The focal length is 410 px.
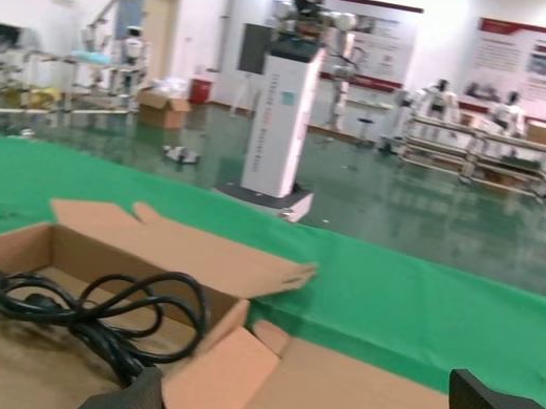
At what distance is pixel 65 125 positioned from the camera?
452.5 cm

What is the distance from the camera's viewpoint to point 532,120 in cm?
587.4

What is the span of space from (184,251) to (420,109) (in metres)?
6.238

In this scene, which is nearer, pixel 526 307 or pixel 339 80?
pixel 526 307

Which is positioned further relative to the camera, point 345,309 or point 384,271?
point 384,271

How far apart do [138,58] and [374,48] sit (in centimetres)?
354.1

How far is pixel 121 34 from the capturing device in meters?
6.099

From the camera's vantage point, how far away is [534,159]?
568.8cm

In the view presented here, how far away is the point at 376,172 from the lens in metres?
5.412

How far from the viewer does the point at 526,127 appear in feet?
19.120

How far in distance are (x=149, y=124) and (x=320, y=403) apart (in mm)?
5476

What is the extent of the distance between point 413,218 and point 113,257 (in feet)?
12.303

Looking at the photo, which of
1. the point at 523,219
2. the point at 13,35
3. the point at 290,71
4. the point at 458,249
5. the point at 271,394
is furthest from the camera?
the point at 523,219

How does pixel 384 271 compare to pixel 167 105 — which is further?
pixel 167 105

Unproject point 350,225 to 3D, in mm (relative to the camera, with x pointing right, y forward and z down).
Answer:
(627, 3343, 175)

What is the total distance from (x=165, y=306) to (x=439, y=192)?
5.109 meters

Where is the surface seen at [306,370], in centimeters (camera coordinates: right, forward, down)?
(3.1, 37.6, 15.3)

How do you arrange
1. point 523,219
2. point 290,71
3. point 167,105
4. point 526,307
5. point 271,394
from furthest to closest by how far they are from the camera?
point 167,105 > point 523,219 > point 290,71 > point 526,307 > point 271,394

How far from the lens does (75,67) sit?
5078 millimetres

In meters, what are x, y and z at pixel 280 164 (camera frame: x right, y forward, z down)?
(0.050, 2.575, -0.252)

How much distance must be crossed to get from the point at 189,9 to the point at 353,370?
736.4 centimetres

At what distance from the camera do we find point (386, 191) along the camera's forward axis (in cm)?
460.3

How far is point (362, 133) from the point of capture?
6.609 m
